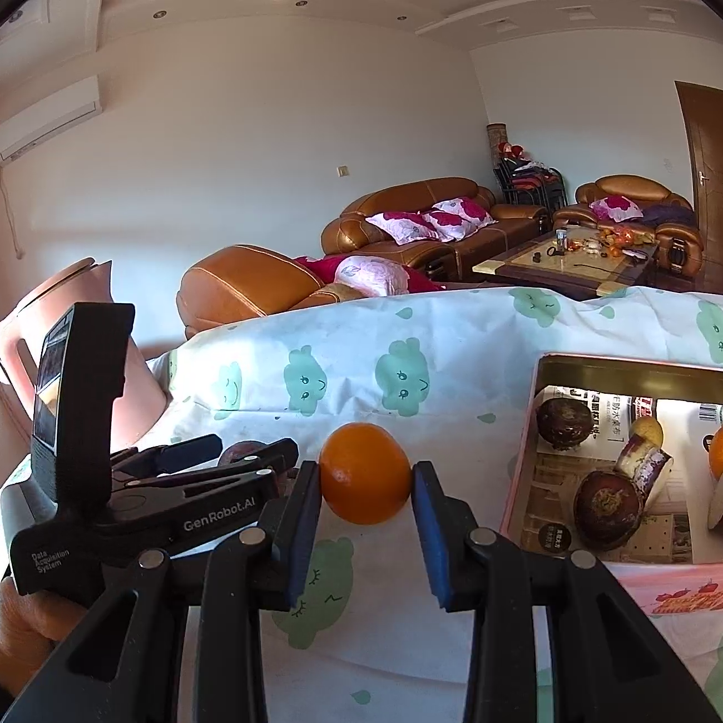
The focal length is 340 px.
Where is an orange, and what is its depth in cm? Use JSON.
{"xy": [364, 473], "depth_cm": 11.3}
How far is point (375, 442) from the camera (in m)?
0.120
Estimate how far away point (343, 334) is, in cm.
29.5
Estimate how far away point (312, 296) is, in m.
1.144
